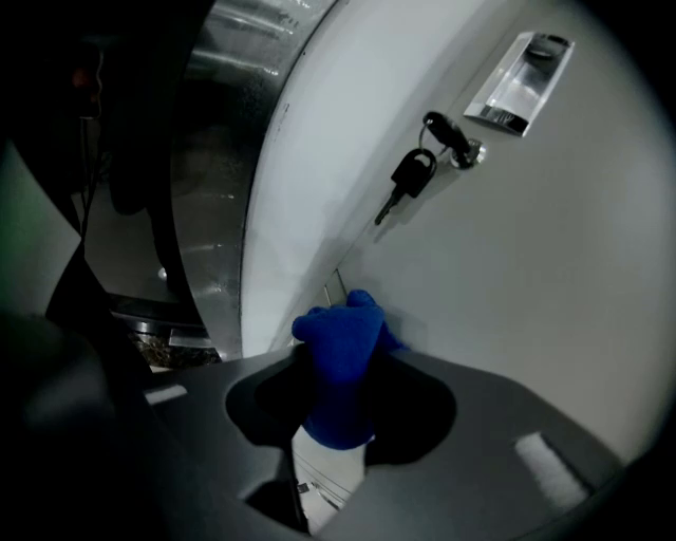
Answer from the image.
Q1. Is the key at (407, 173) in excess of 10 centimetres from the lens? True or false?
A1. False

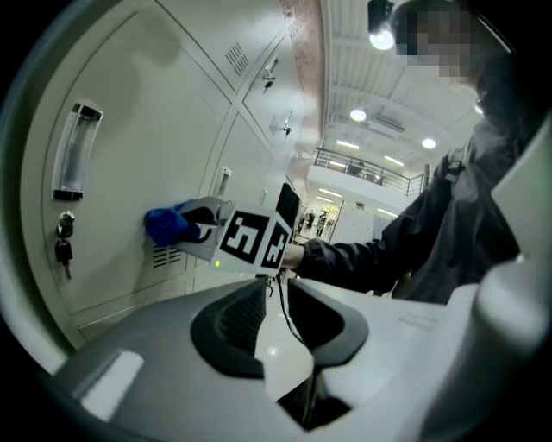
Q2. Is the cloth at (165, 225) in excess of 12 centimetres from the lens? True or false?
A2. True

